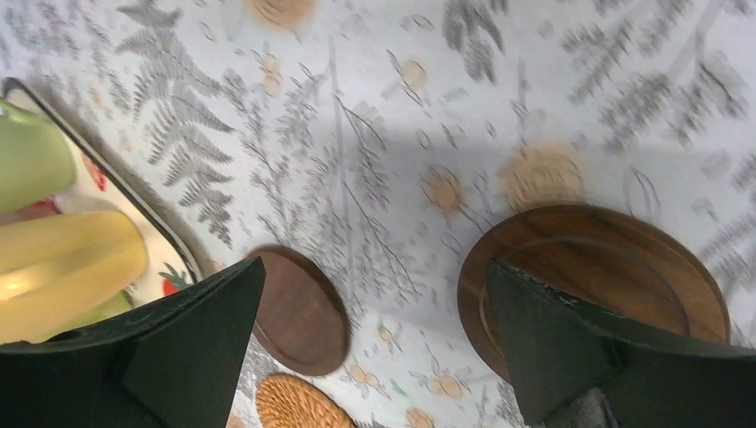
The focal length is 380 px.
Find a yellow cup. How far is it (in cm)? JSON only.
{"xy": [71, 254], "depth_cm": 24.3}
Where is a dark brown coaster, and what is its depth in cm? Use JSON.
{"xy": [300, 330], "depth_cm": 23.5}
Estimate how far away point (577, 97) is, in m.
0.123
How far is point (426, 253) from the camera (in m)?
0.175
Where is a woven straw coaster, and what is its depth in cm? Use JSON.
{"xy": [292, 405], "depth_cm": 27.4}
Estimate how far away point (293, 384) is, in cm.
26.3
